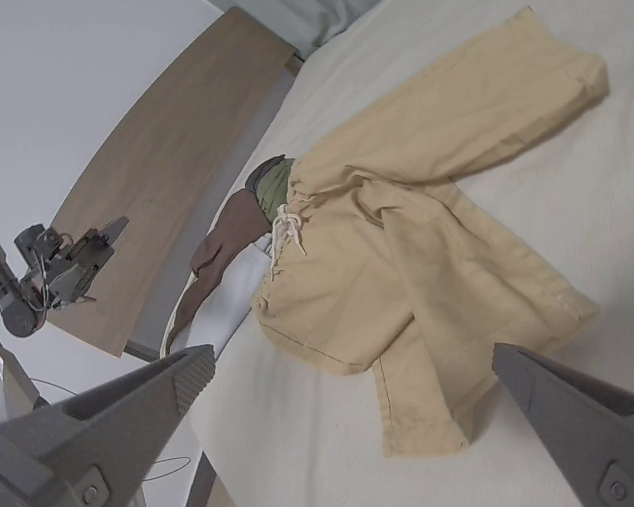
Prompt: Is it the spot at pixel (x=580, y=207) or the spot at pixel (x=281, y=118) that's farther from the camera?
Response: Probably the spot at pixel (x=281, y=118).

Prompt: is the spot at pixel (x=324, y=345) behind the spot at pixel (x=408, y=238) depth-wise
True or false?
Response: true

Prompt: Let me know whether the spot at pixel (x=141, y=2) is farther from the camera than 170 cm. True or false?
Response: false

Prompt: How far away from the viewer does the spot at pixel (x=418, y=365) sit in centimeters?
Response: Roughly 22.0 cm from the viewpoint.

